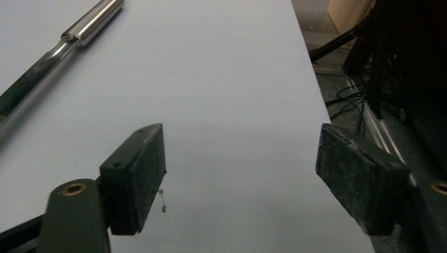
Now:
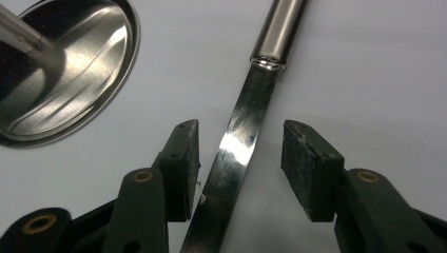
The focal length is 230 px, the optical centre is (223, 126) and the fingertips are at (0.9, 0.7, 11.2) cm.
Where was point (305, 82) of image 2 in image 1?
[104, 55]
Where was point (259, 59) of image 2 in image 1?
[67, 37]
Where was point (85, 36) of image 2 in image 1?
out of view
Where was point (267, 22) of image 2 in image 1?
[86, 13]
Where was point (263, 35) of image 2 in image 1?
[78, 21]
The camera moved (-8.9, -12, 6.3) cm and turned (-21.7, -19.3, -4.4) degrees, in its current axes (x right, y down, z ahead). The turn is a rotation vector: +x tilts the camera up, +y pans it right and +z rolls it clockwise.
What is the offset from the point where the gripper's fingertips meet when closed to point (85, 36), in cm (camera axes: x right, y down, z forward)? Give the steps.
In image 1: out of view, so can't triangulate
Depth by eye: about 18.8 cm
Right of the camera = (x - centre x) * depth / focal length = (85 - 223) * 18.8 / 230 = -11.3 cm
Down from the camera = (y - centre y) * depth / focal length = (36 - 126) * 18.8 / 230 = -7.4 cm
Offset = (right, down, depth) - fingertips = (-11.3, -7.4, 18.8) - (0.9, 0.7, 11.2) = (-12.2, -8.1, 7.6) cm
Between the fingers? no
